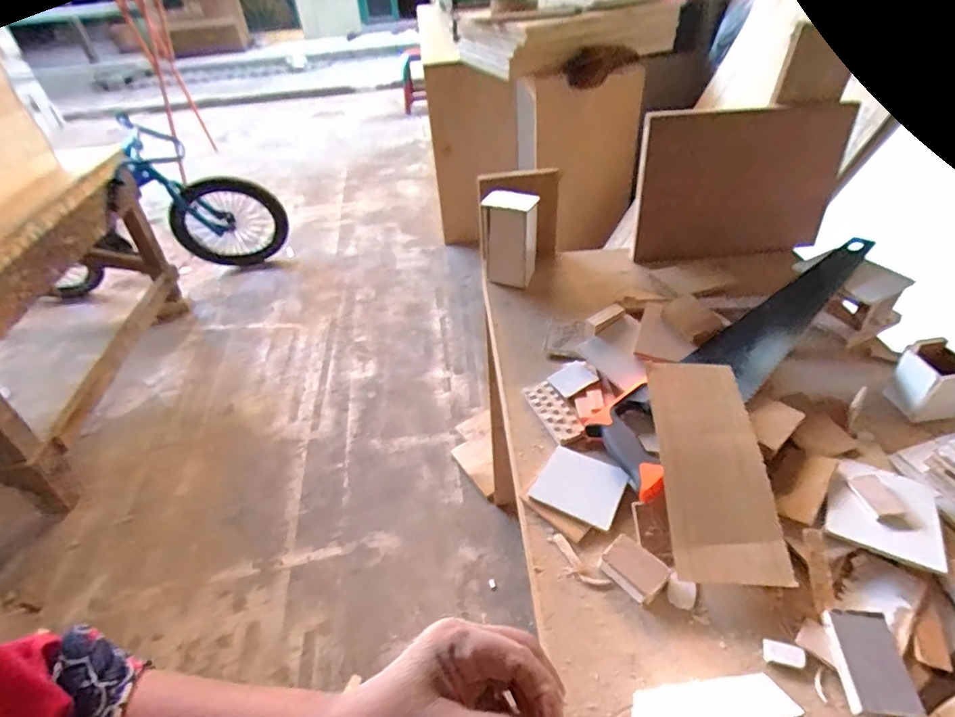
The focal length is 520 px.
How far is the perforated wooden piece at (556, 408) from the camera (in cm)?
65.4
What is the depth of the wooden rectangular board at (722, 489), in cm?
54.4
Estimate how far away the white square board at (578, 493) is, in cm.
57.4
